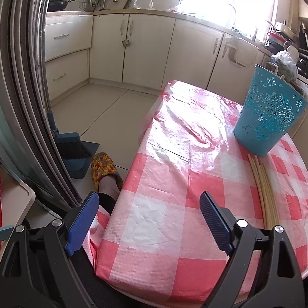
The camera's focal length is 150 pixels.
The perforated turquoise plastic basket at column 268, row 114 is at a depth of 18.9 centimeters.
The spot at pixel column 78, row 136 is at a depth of 45.7 centimeters.
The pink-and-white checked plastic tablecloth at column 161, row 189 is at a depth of 15.9 centimeters.
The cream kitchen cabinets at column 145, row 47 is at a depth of 94.8 centimeters.
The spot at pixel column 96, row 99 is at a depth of 108.0 centimeters.
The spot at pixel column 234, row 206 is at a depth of 16.1 centimeters.
